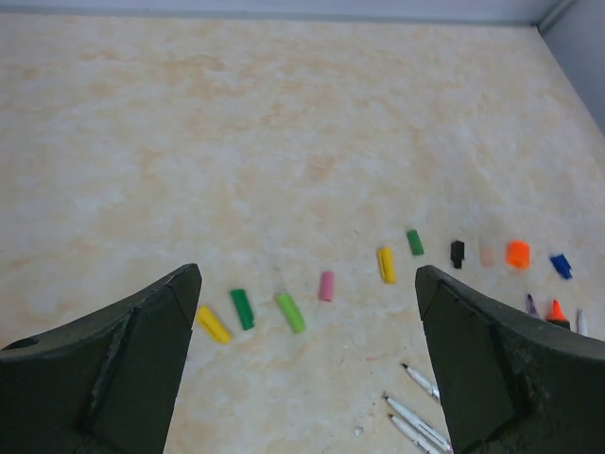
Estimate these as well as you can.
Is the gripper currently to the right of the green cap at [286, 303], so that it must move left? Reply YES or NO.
YES
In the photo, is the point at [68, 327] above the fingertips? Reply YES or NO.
NO
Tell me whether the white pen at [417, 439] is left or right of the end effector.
Right
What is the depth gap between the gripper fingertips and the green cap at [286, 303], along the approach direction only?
About 9.9 centimeters
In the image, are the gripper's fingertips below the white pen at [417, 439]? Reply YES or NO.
NO
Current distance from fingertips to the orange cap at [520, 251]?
About 42.8 centimeters
